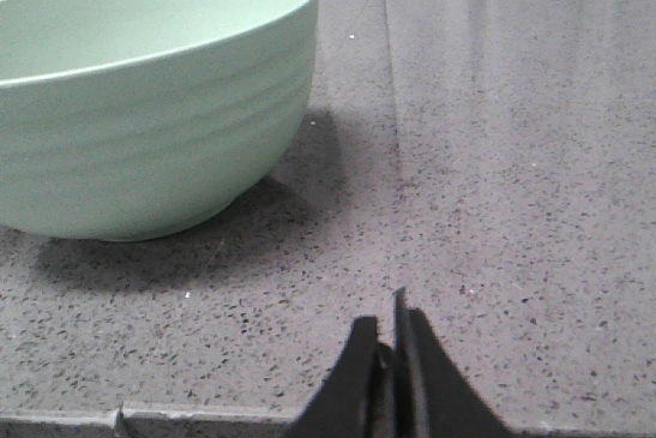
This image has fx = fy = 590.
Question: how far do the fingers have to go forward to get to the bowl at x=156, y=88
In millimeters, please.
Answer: 103

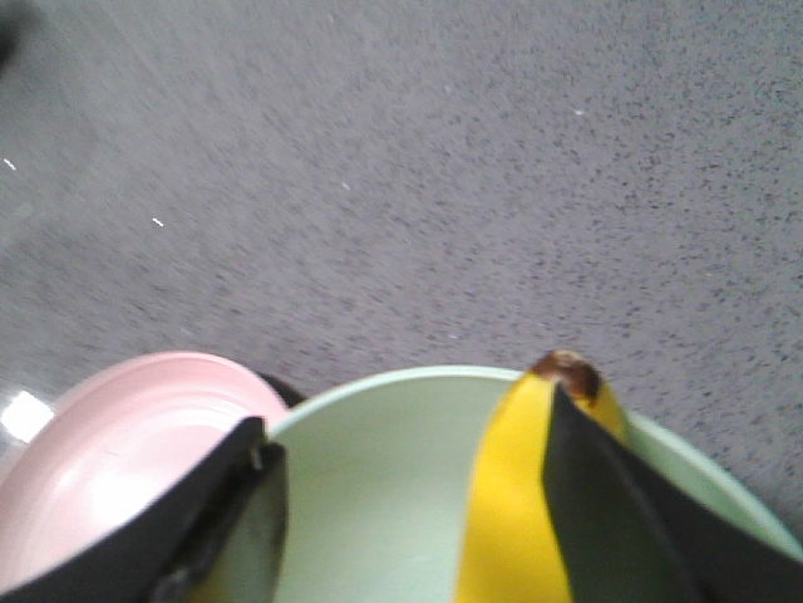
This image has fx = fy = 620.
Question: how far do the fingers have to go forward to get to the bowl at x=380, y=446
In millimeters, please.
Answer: 92

